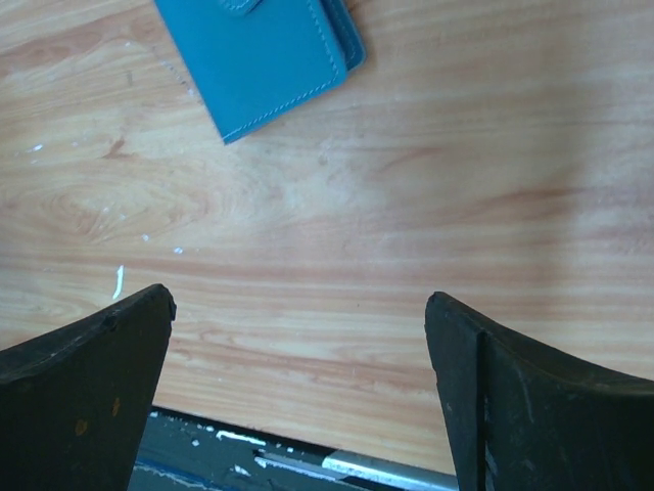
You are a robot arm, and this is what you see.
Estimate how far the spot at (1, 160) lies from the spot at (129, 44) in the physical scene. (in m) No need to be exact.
Around 0.16 m, point to point.
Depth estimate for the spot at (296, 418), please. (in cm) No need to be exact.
29 cm or so.
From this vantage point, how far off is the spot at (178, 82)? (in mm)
Close to 226 mm.
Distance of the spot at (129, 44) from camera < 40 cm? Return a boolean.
true
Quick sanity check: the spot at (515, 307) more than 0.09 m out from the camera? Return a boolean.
true
